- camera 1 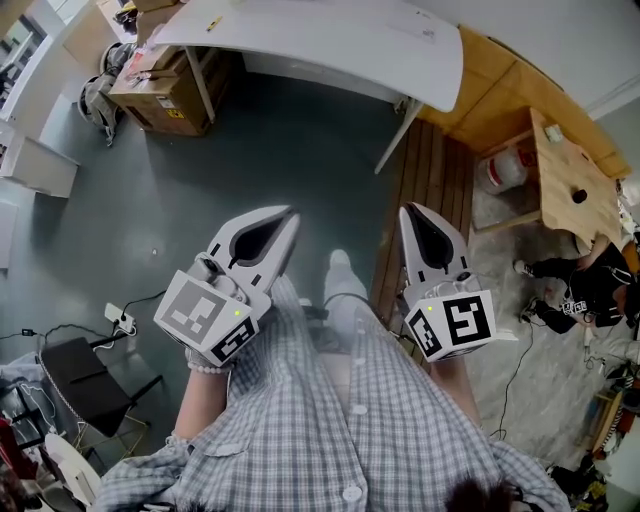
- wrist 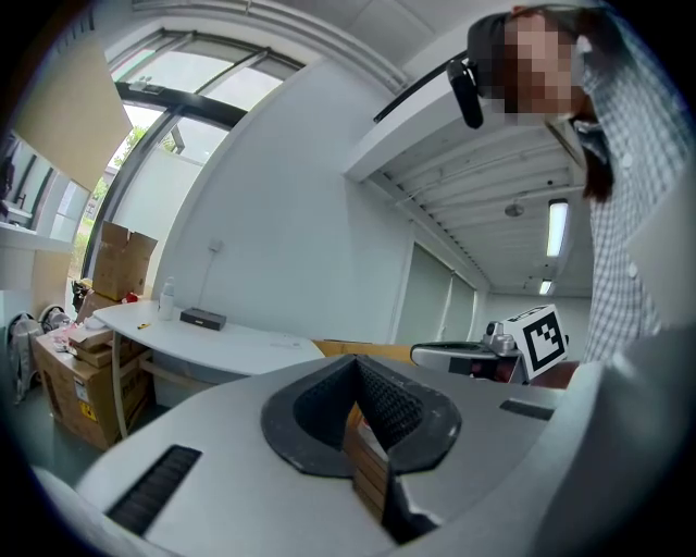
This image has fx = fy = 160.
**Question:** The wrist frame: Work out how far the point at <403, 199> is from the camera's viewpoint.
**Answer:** 184 cm

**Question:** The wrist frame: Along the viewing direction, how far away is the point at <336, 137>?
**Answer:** 149 cm

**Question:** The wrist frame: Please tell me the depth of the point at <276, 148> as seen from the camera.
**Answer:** 117 cm

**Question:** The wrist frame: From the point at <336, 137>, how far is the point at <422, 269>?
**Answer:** 223 cm

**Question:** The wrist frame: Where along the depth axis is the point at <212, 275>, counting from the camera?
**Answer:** 98 cm

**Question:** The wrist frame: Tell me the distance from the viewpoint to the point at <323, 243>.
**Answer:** 145 cm

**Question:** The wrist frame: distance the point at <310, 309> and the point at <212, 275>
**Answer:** 82 cm

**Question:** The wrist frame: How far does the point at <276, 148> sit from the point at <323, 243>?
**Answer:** 99 cm

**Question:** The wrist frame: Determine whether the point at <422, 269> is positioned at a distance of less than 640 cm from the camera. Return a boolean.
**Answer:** true

